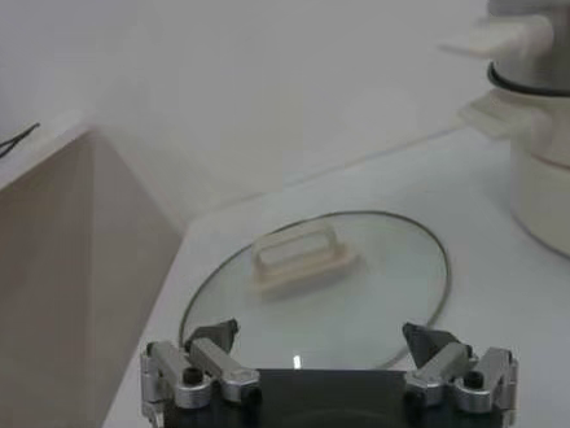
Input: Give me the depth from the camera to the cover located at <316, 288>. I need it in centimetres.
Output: About 42.4cm
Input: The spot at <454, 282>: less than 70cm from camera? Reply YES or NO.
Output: YES
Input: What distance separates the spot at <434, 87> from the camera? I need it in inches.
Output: About 24.2in
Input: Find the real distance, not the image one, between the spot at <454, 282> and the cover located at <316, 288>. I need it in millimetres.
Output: About 131mm
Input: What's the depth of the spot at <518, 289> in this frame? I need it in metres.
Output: About 0.335m
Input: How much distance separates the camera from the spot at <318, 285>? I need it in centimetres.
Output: About 42.7cm
